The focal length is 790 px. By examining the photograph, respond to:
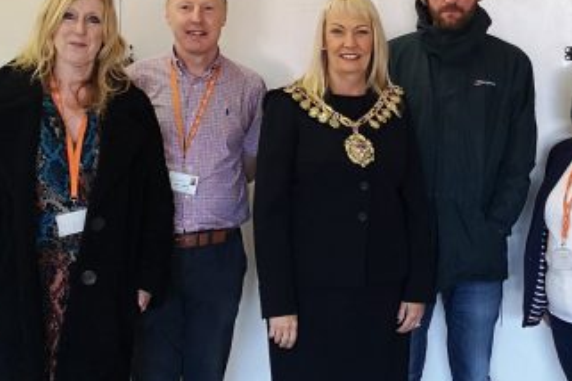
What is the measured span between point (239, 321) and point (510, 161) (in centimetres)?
113

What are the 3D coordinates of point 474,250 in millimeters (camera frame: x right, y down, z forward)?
(580, 184, 2408)

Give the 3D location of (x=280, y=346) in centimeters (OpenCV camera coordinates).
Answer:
(-1, 40, 210)

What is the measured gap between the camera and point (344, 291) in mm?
2064

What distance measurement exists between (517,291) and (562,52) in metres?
0.85

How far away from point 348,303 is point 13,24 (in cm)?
164

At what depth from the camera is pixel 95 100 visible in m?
2.08

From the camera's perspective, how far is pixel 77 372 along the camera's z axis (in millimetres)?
2046

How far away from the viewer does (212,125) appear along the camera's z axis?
2.39m

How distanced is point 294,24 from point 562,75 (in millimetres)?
948

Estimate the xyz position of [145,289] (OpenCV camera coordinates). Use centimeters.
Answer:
(-37, 26, 218)

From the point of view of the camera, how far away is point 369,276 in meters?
2.07

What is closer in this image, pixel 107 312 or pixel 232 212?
pixel 107 312

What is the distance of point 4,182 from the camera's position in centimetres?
202

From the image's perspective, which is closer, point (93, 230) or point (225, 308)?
point (93, 230)

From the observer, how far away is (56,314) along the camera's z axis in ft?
6.77

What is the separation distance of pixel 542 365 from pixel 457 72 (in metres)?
1.12

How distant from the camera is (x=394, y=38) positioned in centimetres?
263

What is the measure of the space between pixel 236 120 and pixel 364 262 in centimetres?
65

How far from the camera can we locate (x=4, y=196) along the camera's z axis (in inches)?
80.2

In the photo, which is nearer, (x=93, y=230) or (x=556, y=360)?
(x=93, y=230)
